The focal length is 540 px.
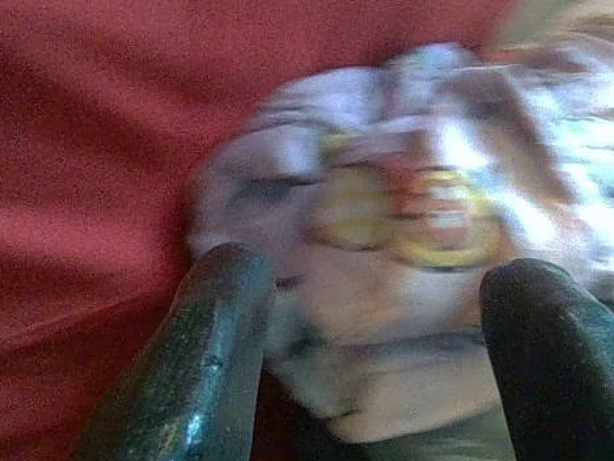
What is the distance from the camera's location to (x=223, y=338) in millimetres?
68

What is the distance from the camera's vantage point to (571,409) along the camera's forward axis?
2.54 inches

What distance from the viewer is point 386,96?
48.6cm

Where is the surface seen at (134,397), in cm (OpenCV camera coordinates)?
(-2.0, 1.9, 6.1)

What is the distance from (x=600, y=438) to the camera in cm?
5.8

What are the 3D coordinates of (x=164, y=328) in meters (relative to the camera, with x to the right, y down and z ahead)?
(-0.019, 0.013, 0.072)

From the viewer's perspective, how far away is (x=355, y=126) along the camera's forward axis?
432 mm

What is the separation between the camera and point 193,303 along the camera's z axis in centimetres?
7.6

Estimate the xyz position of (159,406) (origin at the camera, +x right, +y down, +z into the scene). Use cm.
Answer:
(-1.6, 2.0, 5.9)

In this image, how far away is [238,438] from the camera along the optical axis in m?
0.071

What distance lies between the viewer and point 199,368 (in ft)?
0.207

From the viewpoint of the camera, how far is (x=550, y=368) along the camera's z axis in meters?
0.071
